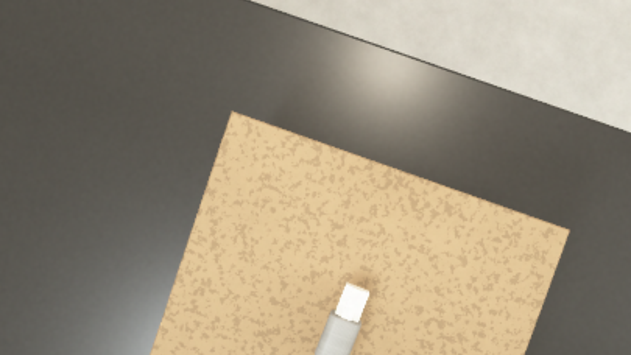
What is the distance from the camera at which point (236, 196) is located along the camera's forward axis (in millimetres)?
268

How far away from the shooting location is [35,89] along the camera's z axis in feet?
1.196

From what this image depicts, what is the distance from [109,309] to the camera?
357 millimetres

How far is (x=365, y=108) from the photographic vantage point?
346 millimetres

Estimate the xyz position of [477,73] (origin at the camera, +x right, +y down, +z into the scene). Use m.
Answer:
(0.349, -0.222, 1.159)

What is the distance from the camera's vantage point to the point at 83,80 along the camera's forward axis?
362 mm

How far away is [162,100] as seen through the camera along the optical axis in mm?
358

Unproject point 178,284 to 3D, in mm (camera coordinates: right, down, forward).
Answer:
(-66, 52, 269)

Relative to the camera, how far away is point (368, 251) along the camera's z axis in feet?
0.858

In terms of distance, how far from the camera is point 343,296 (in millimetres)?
252
